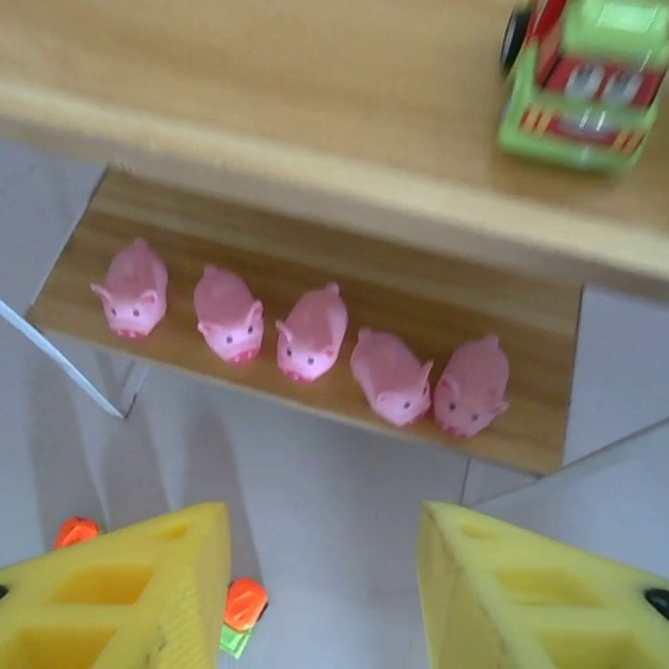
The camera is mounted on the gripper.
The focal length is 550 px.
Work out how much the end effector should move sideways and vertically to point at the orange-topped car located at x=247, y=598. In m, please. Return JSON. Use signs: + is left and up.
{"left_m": 0.049, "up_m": -0.240}
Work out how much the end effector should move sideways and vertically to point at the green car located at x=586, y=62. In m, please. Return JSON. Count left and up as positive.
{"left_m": -0.049, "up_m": 0.072}
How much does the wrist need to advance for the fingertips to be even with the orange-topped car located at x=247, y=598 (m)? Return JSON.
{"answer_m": 0.170}
